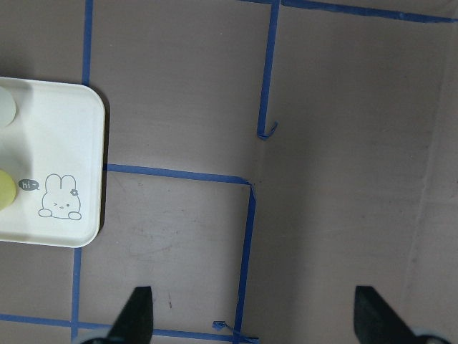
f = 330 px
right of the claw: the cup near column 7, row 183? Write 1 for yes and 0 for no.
0
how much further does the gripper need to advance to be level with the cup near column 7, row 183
roughly 281 mm
